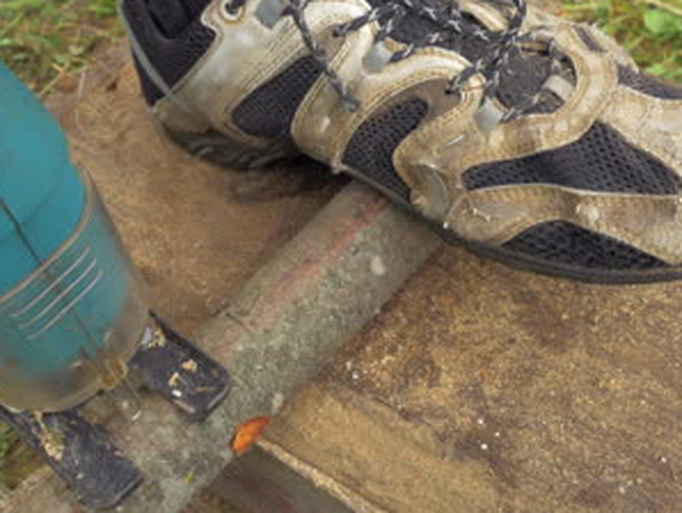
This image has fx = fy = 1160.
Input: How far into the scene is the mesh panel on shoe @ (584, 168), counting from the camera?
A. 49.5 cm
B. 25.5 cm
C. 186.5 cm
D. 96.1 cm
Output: A
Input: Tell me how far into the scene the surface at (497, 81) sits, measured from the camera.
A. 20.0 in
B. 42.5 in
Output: A
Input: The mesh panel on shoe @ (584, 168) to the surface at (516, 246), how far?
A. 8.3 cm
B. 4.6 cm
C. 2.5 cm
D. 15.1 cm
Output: B
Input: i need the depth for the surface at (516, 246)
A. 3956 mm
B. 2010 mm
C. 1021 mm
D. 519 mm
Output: D
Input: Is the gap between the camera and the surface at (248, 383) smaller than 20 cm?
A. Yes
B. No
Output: B
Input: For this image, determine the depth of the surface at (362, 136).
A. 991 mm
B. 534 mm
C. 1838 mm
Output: B
